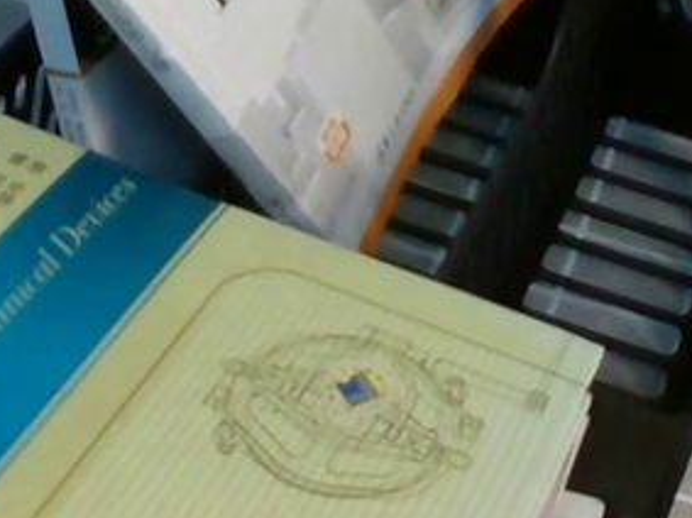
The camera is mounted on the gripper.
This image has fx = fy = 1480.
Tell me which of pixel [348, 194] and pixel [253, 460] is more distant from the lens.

pixel [348, 194]

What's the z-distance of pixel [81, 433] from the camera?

approximately 0.345 m

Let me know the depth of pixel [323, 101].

approximately 0.426 m

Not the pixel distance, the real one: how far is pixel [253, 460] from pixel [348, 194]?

approximately 0.119 m

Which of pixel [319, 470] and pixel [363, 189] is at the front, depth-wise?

pixel [319, 470]

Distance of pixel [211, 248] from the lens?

approximately 0.391 m

